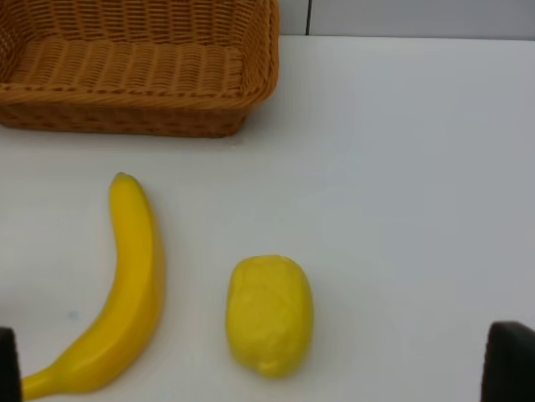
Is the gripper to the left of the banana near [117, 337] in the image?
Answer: no
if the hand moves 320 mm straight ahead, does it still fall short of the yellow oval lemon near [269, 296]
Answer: no
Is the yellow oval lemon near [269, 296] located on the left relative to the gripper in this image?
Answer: no
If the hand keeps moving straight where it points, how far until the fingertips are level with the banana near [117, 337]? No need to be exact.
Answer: Still 9 in.
